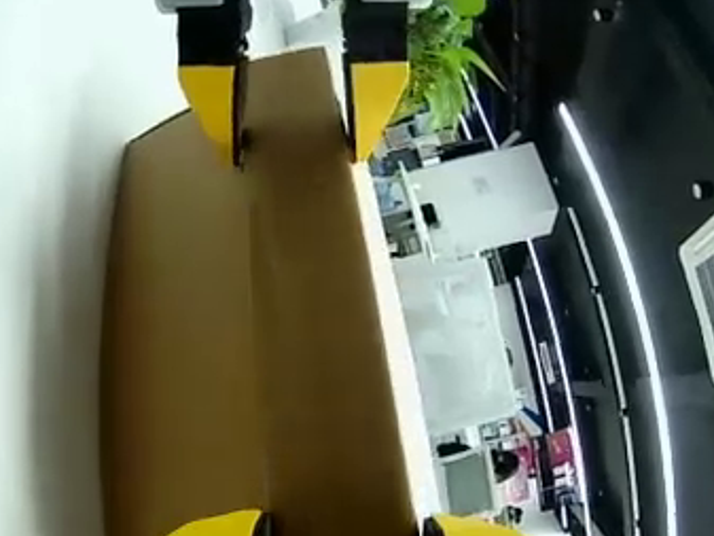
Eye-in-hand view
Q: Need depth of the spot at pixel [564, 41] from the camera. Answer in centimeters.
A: 342.1
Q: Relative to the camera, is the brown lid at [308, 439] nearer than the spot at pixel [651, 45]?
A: yes
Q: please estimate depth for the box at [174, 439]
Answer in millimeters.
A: 125
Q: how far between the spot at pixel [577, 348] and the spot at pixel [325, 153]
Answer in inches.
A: 226.8
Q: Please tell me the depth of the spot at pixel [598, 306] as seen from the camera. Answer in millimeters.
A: 4803
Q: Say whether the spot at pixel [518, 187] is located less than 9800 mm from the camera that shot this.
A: yes
